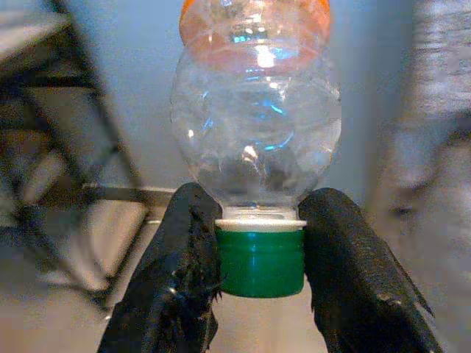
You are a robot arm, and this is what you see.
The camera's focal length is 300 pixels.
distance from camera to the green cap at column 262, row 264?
Around 74 mm.
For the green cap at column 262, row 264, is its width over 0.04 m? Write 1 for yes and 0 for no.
0
